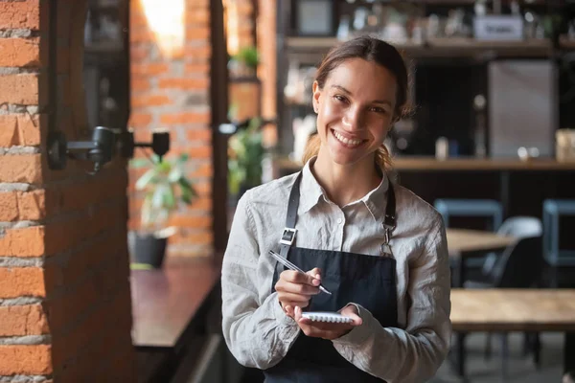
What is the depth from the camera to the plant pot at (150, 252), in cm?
345.9
